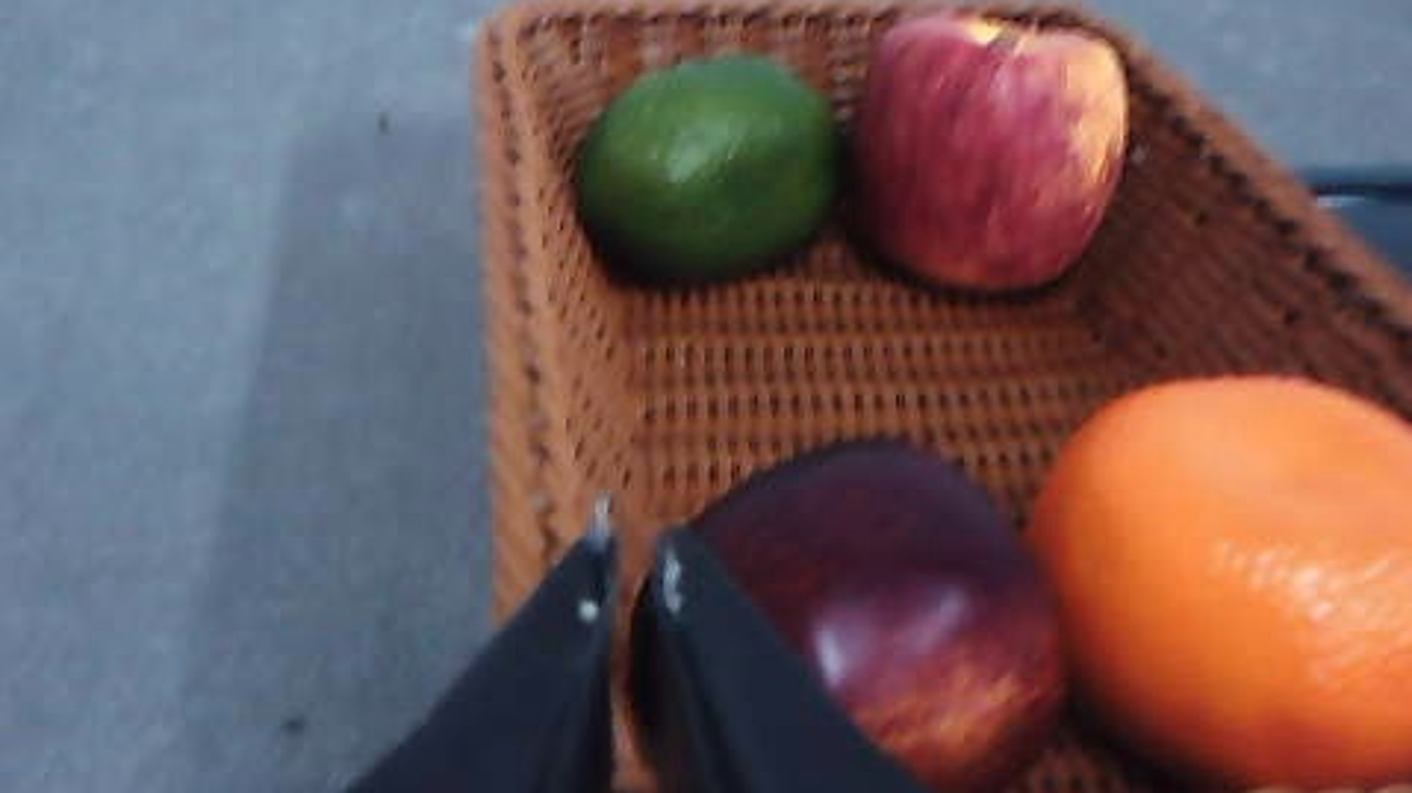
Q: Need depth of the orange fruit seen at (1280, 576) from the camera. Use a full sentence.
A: The depth of the orange fruit seen at (1280, 576) is 20.9 cm.
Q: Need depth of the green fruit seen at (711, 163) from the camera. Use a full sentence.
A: The depth of the green fruit seen at (711, 163) is 33.9 cm.
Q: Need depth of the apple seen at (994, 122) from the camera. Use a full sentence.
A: The depth of the apple seen at (994, 122) is 33.4 cm.
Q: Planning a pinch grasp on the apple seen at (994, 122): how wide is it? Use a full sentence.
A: The real width of the apple seen at (994, 122) is roughly 6.8 cm.
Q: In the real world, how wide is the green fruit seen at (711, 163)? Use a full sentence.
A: Width-wise, the green fruit seen at (711, 163) comes in at 7.0 cm.
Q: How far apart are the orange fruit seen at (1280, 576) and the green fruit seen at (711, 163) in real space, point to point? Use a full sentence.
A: The estimated distance from the green fruit seen at (711, 163) to the orange fruit seen at (1280, 576) is 17.0 cm.
